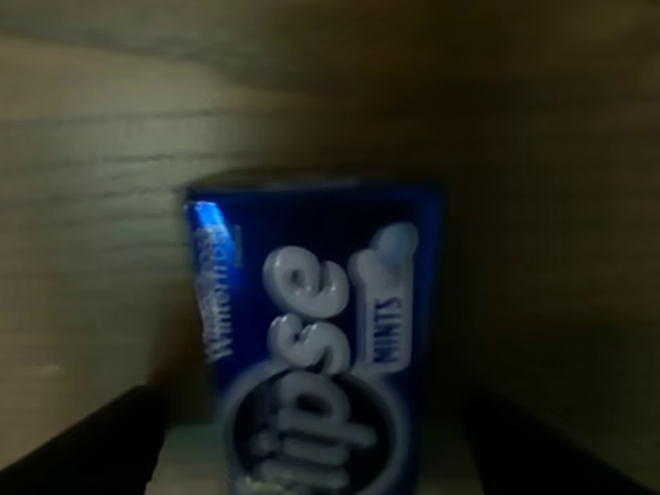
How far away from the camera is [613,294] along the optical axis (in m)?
0.090

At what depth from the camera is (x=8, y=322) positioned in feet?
0.292

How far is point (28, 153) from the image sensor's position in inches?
3.18

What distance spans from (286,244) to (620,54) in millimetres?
67

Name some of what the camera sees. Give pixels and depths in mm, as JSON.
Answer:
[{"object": "blue mint box", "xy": [316, 343], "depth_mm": 67}]

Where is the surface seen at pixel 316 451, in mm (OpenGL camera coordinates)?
(-2, -33, -72)

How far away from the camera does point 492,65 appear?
0.259 ft

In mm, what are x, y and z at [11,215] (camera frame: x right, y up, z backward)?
(-60, 6, -83)

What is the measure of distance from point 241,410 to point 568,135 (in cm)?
7.4

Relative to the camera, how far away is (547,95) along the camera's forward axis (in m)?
0.080

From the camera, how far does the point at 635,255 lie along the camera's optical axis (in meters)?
0.088

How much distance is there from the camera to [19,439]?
9.6 cm

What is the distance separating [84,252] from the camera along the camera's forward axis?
0.085m

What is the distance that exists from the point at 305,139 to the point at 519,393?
2.70 inches

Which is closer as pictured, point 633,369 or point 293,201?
point 293,201

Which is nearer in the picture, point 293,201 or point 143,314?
point 293,201

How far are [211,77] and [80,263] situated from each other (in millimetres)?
44
